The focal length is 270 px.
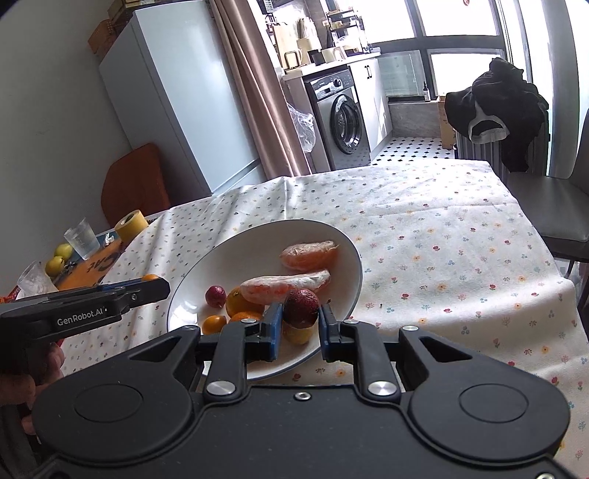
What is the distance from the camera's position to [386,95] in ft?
7.74

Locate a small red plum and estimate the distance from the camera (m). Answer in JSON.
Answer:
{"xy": [215, 296], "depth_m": 0.285}

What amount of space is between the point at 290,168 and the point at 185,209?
79.9 centimetres

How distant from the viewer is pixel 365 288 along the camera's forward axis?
26.2cm

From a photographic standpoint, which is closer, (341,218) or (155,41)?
(341,218)

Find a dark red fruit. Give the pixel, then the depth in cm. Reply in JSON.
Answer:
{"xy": [301, 308], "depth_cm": 12.8}

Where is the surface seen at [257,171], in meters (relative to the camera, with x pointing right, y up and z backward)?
(-0.211, 0.336, -1.245)

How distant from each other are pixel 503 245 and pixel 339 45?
8.836 ft

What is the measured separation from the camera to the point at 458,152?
39.78 inches

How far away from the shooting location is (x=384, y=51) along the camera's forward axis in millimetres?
2098

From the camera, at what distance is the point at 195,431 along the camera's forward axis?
0.04m

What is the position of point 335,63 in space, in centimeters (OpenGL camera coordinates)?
(22.5, 119.6, -154.0)

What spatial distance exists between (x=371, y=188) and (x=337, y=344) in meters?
0.36

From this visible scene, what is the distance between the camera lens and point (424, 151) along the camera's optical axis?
209.4 cm

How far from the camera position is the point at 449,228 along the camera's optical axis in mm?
287

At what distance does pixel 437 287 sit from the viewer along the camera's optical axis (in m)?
0.23

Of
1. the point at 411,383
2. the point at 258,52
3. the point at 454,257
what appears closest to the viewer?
the point at 411,383

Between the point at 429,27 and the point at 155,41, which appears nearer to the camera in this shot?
the point at 155,41

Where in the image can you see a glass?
(82,238)

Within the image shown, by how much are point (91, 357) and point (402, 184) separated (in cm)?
53.9
